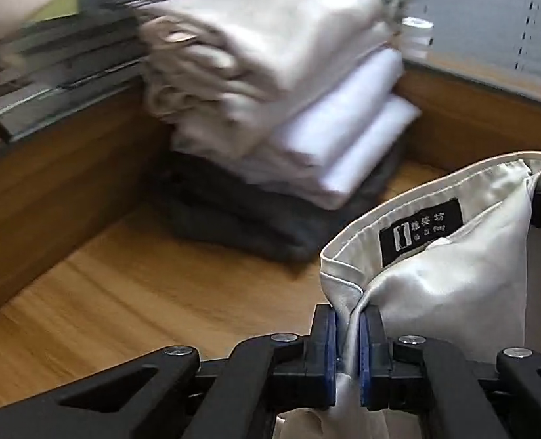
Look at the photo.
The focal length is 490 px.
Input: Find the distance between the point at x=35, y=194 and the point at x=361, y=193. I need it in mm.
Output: 350 mm or so.
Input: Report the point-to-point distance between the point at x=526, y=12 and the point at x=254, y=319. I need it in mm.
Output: The distance is about 466 mm.
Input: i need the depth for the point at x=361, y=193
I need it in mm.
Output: I'd say 555 mm.
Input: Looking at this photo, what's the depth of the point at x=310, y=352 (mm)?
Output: It's about 107 mm away.
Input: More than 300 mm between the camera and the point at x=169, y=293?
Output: Yes
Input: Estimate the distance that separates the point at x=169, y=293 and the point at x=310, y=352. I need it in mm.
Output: 376 mm
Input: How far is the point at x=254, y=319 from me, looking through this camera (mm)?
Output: Roughly 446 mm.
